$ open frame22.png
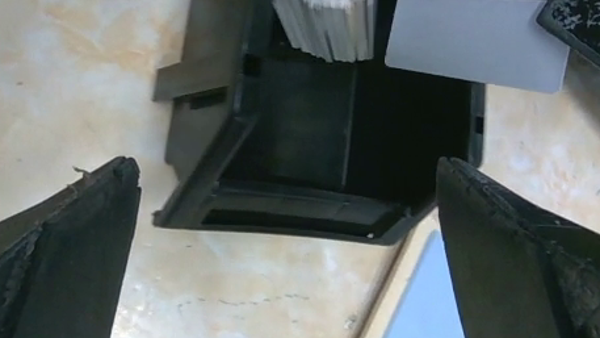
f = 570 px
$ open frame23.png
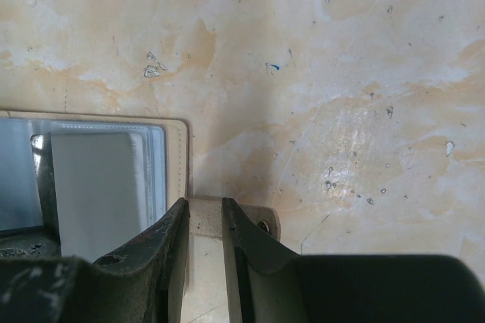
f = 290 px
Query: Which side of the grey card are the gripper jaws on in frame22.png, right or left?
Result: left
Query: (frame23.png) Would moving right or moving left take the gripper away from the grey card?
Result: right
